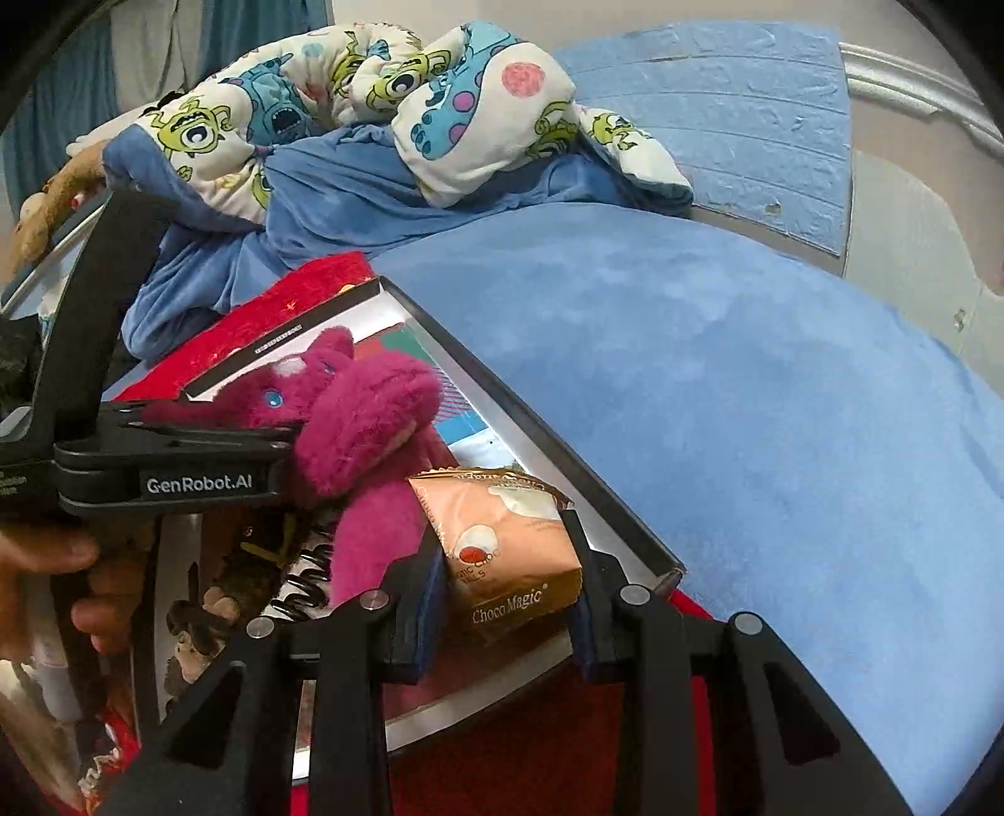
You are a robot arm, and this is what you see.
**Which way do you tap the spring, right or left in this view, to close the gap between it and the orange Choco Magic snack packet near (496, 522)?**
right

**To help someone find the spring, should I tell them to look left of the orange Choco Magic snack packet near (496, 522) in the image?**
yes

